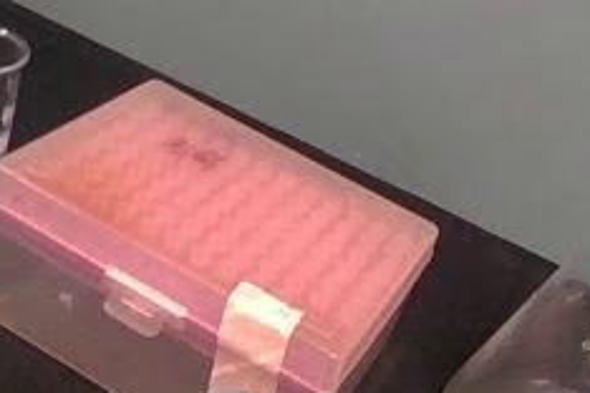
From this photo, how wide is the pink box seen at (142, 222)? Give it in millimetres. 118mm
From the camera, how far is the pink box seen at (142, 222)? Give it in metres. 0.286m
